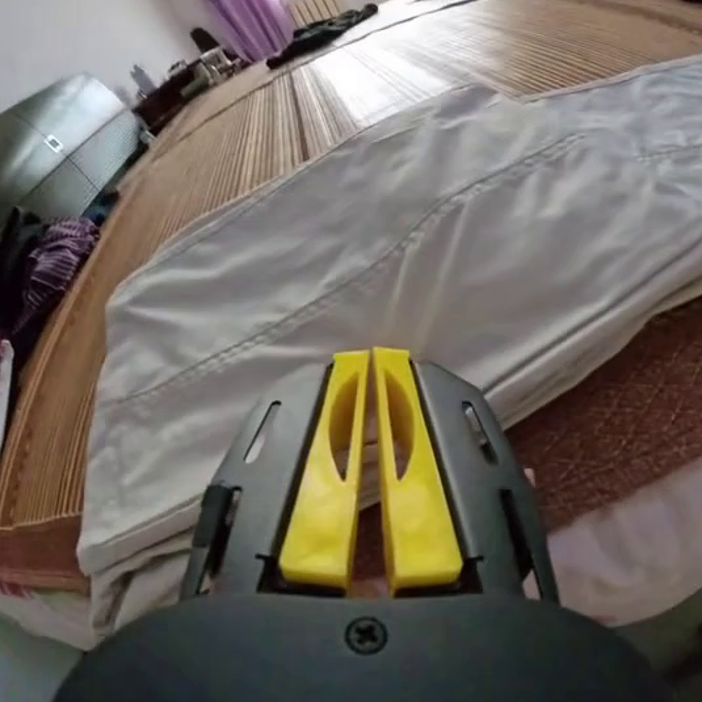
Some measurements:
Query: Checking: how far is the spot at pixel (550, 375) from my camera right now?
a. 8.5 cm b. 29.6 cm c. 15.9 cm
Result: c
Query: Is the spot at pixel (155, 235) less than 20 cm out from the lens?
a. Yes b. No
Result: b
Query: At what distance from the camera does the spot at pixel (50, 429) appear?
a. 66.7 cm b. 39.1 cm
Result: b
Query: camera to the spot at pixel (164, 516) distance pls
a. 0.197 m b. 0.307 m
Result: a
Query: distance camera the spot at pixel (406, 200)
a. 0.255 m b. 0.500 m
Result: a
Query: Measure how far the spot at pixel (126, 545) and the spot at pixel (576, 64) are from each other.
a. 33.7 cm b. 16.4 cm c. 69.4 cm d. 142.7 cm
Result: c
